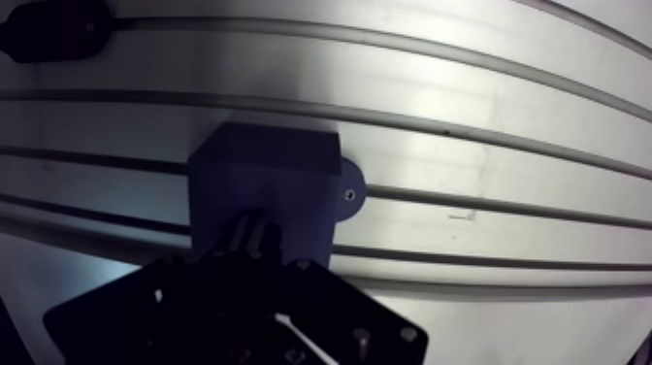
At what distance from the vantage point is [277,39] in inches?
8.19

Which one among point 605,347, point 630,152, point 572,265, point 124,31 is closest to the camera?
point 124,31

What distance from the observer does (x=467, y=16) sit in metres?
0.198

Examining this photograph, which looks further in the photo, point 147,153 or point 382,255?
point 382,255

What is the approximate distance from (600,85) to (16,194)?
49.5 cm

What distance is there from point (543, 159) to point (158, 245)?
0.302m

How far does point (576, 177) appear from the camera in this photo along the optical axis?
241 millimetres

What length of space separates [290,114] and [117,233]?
17.3cm

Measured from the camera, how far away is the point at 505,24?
0.651 ft

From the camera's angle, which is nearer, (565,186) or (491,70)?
(491,70)

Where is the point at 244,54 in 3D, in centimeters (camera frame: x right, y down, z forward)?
(-4.7, -8.4, 21.2)

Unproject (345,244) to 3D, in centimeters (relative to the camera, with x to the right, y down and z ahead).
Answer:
(1.7, 3.7, 26.6)

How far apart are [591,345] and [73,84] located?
1.808ft

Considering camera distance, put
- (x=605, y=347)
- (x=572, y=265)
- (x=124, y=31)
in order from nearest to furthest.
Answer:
(x=124, y=31)
(x=572, y=265)
(x=605, y=347)

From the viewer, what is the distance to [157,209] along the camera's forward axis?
257 millimetres

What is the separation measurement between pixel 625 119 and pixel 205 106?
31.6cm

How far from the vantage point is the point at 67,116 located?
8.92 inches

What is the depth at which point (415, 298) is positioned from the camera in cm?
27.6

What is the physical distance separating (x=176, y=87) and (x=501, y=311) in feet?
1.005

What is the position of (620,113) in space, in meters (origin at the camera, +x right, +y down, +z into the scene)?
(0.234, -0.062, 0.217)

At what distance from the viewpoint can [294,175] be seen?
0.170 m

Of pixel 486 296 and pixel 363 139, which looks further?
pixel 486 296

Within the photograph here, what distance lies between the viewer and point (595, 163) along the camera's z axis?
24.0 centimetres
